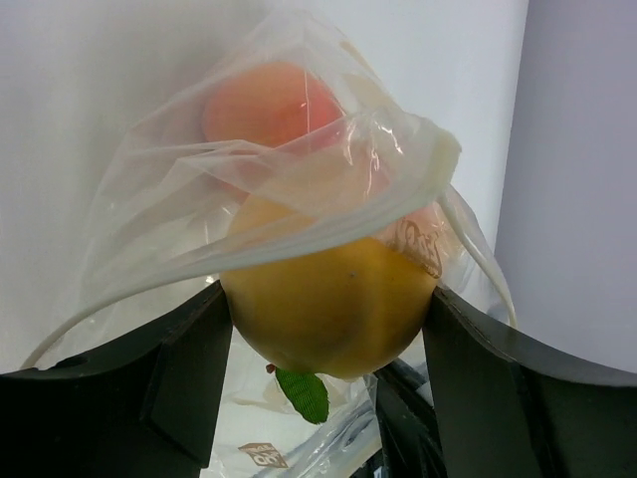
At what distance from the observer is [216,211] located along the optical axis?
0.231 m

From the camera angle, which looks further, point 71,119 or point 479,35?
point 479,35

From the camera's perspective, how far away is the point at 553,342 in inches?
24.17

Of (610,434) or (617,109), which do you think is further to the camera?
(617,109)

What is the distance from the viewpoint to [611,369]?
0.214ft

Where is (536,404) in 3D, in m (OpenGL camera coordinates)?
(0.035, -0.027, -0.063)

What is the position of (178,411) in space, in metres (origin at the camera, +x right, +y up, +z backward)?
(-0.035, -0.041, -0.092)

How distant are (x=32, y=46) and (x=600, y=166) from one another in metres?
0.643

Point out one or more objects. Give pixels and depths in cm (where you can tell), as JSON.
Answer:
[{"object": "clear zip-top bag", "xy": [169, 199]}, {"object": "round orange-yellow fruit", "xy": [328, 299], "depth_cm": 11.3}]

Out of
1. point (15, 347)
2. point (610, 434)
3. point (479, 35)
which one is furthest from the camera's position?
point (479, 35)

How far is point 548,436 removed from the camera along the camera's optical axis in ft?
0.200

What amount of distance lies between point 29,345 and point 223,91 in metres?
0.160

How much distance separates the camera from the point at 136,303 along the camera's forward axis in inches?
8.27

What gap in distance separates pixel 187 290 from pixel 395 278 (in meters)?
0.156

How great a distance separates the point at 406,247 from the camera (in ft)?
0.384

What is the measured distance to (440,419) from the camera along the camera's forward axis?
11.9 centimetres

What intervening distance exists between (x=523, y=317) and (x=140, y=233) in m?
0.625

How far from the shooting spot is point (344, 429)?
1.246 feet
